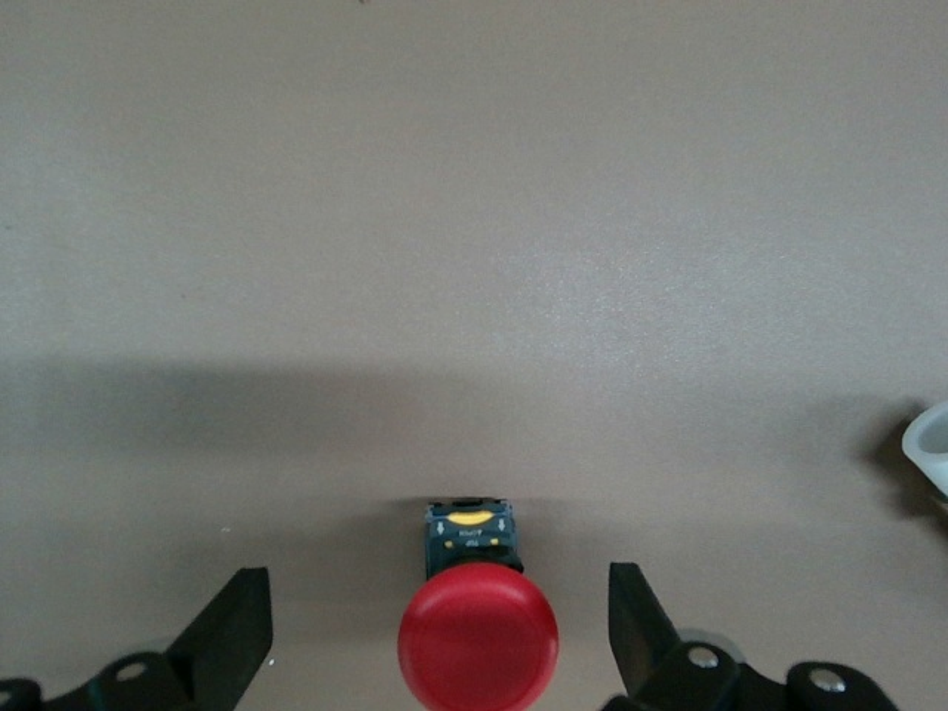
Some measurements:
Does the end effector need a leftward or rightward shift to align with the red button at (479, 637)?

right

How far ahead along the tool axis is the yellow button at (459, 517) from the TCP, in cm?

about 1.3 centimetres

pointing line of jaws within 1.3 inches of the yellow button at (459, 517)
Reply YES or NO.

YES

